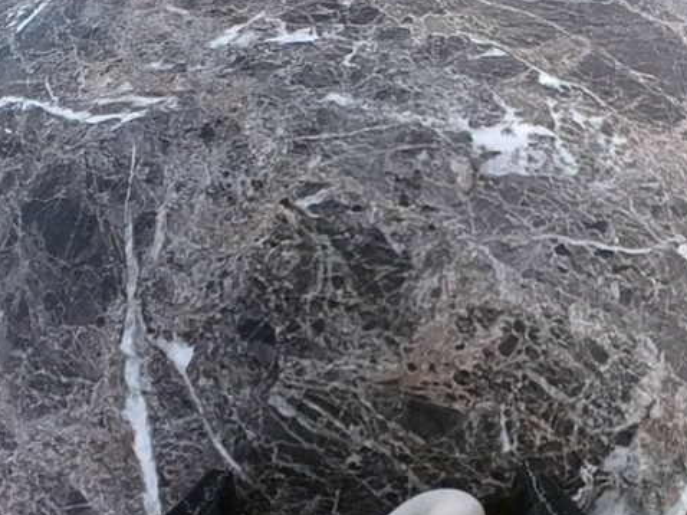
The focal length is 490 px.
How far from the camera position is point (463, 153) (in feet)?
0.462

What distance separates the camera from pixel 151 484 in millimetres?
105

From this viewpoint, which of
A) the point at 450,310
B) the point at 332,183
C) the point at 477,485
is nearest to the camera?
the point at 477,485

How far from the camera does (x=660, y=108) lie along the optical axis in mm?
144

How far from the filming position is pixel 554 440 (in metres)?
0.100

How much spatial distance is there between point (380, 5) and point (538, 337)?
14.4 cm

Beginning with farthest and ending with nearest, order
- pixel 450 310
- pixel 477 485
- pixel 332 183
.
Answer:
pixel 332 183 → pixel 450 310 → pixel 477 485

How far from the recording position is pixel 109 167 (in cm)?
15.4

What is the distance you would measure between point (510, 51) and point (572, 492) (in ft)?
0.478

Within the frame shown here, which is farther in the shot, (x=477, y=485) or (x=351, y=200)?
(x=351, y=200)

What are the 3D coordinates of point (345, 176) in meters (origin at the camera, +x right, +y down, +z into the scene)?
(0.001, -0.023, 0.141)

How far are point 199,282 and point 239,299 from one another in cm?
1.3

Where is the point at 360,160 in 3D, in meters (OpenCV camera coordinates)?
(0.005, -0.028, 0.143)

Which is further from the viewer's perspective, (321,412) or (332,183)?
(332,183)

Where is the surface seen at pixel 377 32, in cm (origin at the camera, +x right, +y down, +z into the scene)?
(1.2, -8.5, 17.3)

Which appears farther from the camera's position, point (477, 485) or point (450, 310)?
point (450, 310)

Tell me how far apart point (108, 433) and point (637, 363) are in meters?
0.135

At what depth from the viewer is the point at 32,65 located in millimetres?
195

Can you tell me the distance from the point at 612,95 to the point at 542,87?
27 mm

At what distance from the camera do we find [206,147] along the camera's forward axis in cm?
15.3

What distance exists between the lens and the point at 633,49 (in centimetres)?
15.9

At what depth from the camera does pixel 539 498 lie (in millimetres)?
77

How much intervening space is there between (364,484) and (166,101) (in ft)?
0.468
